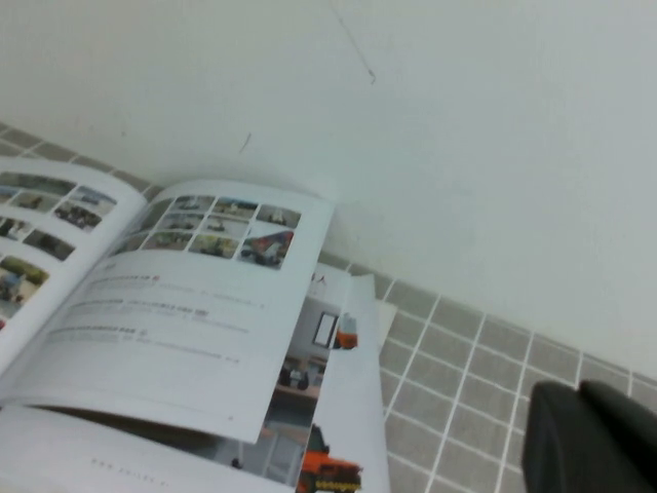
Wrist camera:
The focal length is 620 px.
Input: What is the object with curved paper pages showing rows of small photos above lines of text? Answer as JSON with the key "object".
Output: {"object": "open magazine or brochure"}
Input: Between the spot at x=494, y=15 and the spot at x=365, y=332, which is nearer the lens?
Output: Pretty sure it's the spot at x=494, y=15.
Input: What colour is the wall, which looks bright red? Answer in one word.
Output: White
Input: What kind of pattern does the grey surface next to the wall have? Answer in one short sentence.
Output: It has a grid of pale lines that form squares.
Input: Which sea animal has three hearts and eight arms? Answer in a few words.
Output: An octopus
